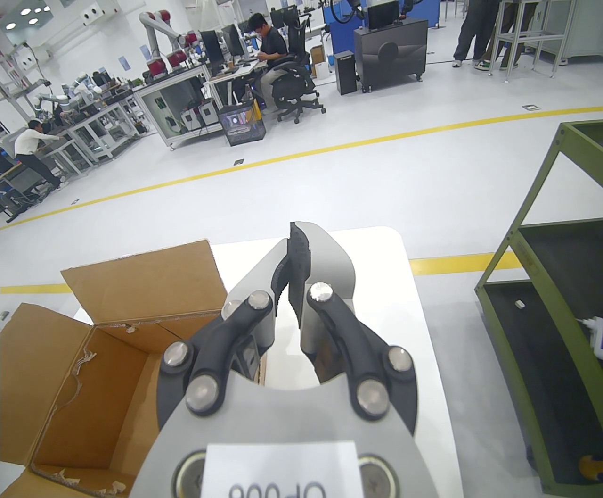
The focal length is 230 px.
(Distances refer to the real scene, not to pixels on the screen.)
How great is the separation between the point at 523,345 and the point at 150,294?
1167 millimetres

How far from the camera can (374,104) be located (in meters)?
2.704

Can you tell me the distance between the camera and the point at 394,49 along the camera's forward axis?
2713mm

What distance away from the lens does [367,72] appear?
2908 millimetres

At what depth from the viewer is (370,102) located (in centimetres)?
279.1

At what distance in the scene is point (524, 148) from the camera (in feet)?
5.162

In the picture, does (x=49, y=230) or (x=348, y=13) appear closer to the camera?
(x=49, y=230)

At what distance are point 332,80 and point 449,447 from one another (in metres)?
4.772

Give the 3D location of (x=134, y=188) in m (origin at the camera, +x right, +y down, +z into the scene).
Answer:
(-2.007, -0.699, 2.890)

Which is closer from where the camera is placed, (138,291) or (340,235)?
(138,291)

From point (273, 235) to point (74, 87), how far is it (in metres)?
5.565

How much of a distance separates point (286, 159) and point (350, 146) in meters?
0.658

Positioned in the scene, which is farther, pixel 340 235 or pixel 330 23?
pixel 330 23

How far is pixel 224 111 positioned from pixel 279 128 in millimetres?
714

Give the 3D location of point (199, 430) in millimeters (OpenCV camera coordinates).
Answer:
(-22, 46, 54)

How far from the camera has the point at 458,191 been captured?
1.457 m

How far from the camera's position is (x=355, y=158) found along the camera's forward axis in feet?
6.585

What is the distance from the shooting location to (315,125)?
107.57 inches

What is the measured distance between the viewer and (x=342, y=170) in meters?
1.945

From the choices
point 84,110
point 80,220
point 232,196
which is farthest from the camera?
point 84,110

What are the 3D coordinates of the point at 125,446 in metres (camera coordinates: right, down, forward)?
(-0.312, 0.390, 0.404)

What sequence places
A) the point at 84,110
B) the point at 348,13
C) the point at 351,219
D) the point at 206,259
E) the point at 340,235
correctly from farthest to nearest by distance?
the point at 84,110
the point at 348,13
the point at 351,219
the point at 340,235
the point at 206,259

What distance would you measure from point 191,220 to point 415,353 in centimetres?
201.8
